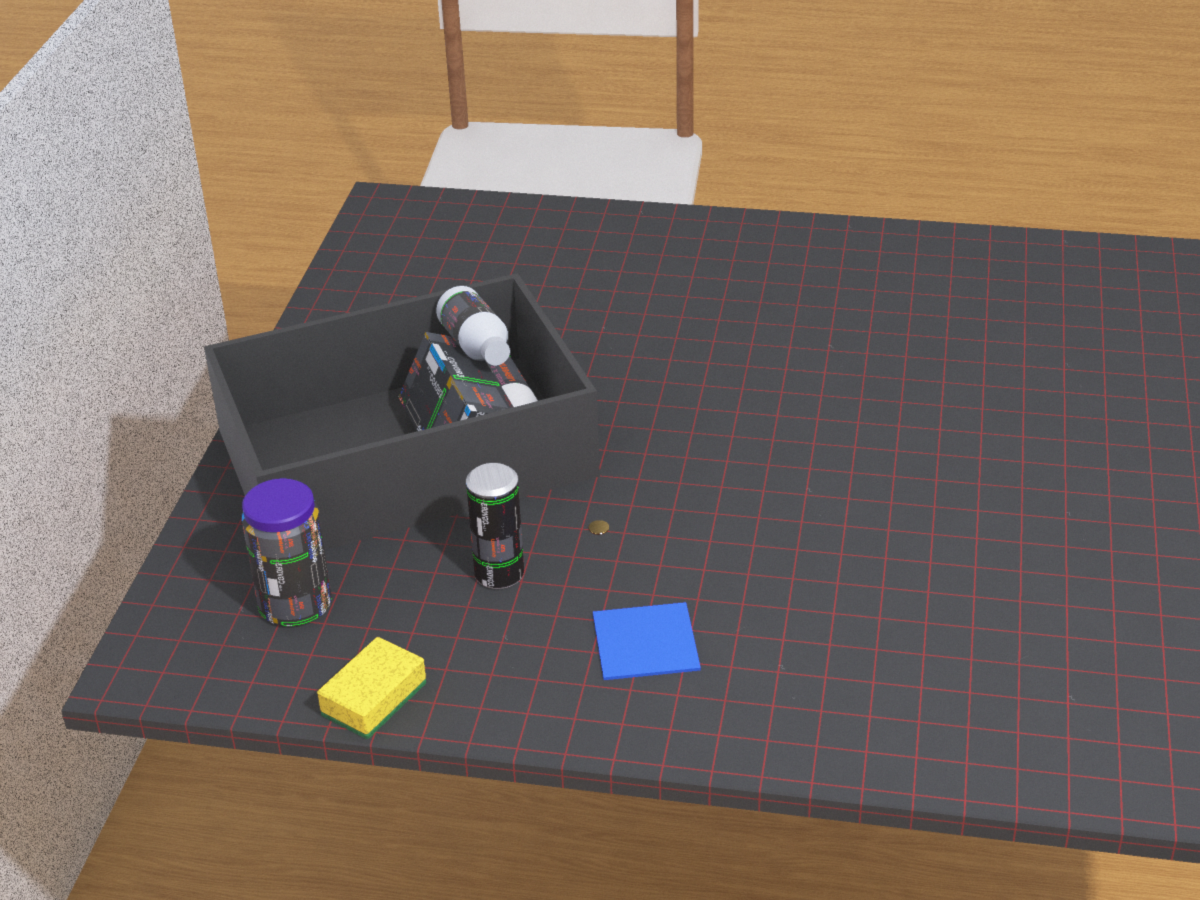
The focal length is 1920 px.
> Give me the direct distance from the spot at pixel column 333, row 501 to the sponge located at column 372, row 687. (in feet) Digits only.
0.9
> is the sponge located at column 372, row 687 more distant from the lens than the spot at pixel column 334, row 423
No
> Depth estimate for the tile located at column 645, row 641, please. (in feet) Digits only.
6.4
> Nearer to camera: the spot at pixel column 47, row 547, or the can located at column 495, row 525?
can located at column 495, row 525
